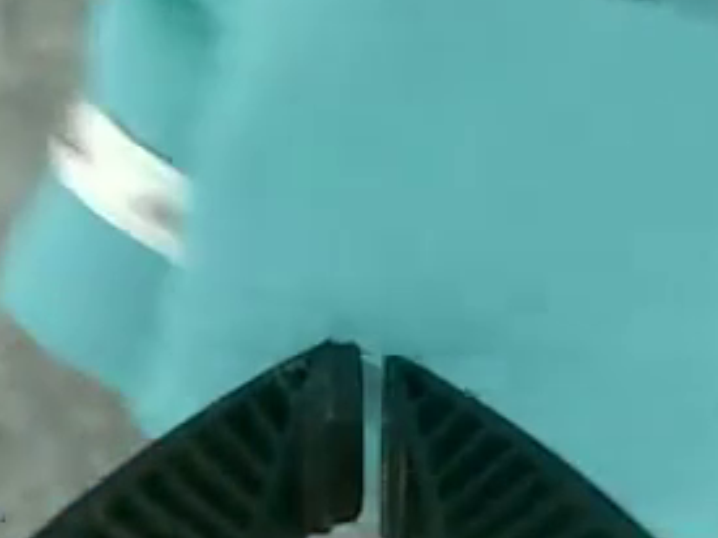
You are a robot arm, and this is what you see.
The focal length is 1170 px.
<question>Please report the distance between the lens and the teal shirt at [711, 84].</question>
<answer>0.131m.</answer>
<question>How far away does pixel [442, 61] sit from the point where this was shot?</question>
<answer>0.132m.</answer>
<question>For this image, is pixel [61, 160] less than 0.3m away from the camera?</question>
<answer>Yep.</answer>
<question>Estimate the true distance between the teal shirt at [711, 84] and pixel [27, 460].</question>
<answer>0.114m.</answer>
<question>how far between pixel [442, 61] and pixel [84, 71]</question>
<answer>0.050m.</answer>
